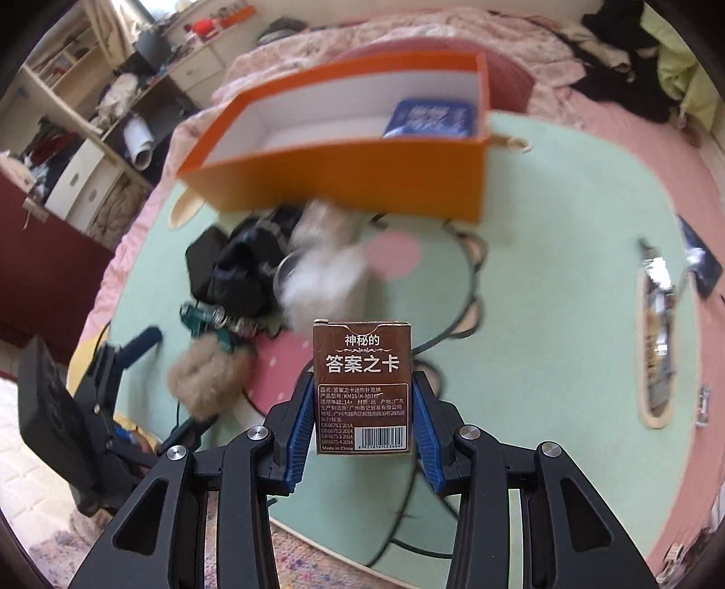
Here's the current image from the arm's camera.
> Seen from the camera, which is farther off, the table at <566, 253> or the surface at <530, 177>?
surface at <530, 177>
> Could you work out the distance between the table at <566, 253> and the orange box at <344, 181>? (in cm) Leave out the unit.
14.9
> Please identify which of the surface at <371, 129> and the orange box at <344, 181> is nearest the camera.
orange box at <344, 181>
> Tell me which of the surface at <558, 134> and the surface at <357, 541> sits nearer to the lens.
surface at <357, 541>
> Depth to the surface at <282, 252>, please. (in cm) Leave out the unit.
15.7
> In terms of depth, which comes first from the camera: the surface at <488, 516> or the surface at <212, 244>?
surface at <488, 516>
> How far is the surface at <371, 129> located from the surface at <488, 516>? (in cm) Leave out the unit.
27.7
